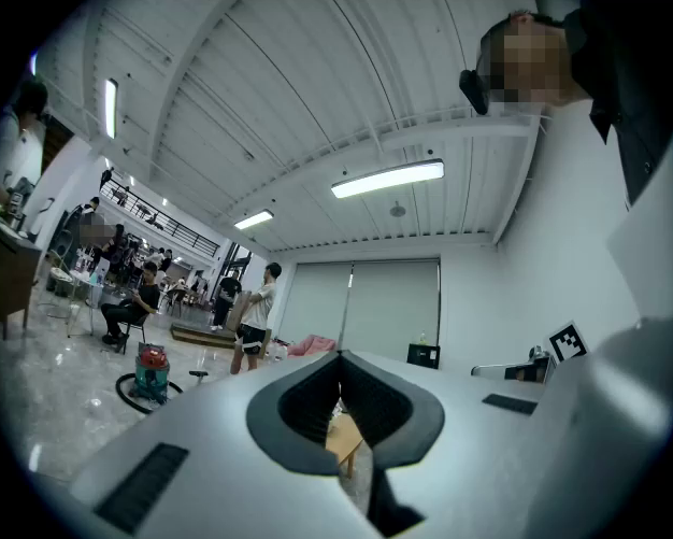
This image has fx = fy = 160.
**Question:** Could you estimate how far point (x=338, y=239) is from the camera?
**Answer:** 347.4 centimeters

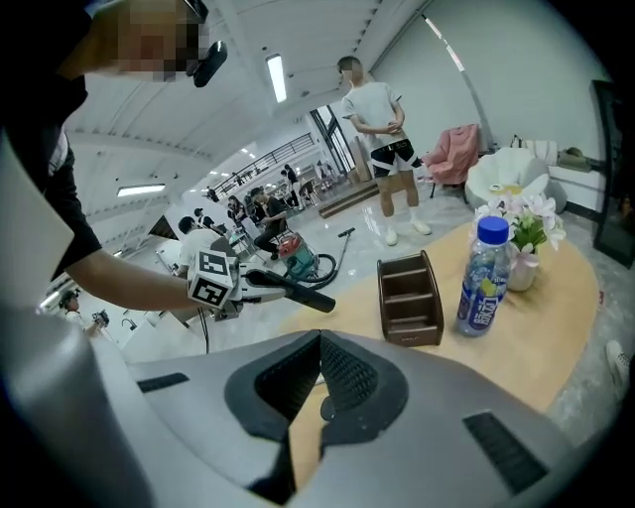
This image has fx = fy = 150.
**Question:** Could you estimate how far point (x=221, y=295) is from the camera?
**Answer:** 23.0 centimeters

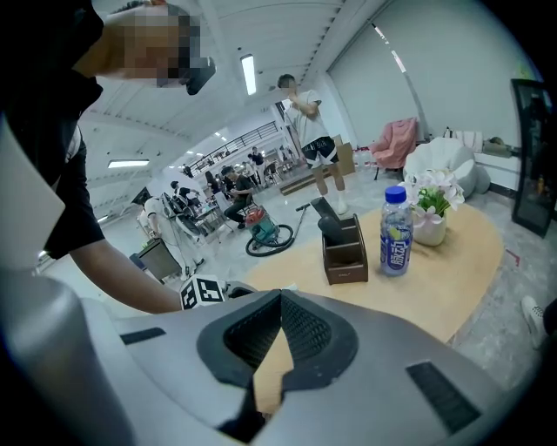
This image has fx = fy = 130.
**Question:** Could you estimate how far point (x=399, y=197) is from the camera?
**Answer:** 18.1 centimeters

